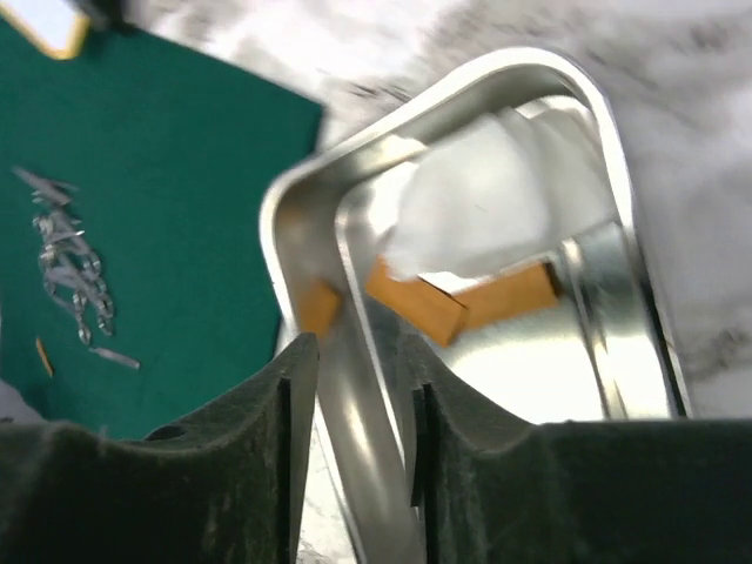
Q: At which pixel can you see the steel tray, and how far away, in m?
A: <611, 165>, 0.123m
